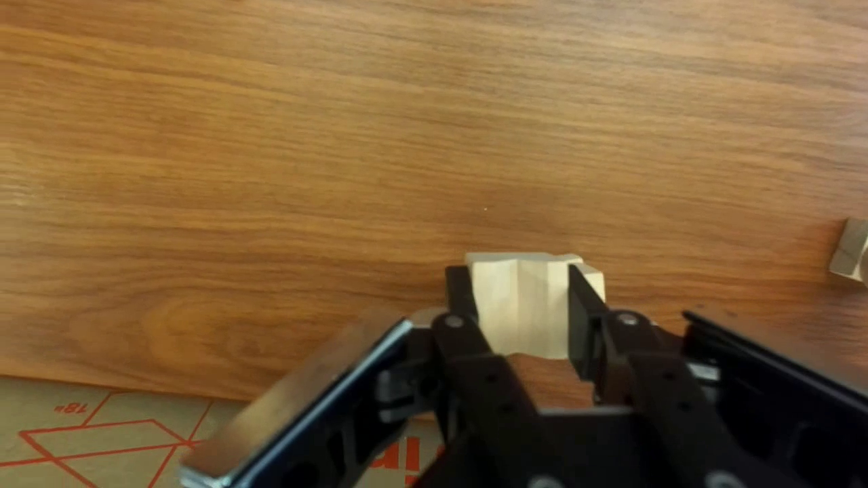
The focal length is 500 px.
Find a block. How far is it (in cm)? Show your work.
Location: (848, 265)
Edge pixels: (848, 220), (848, 277)
Span in pixels = 277 - 220 = 57 px
True span ≈ 2.9 cm
Depth = focal length × true span / span in pixels = 500 × 2.9 / 57 = 25.4 cm
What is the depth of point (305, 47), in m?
0.23
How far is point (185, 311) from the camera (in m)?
0.24
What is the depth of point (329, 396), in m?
0.10
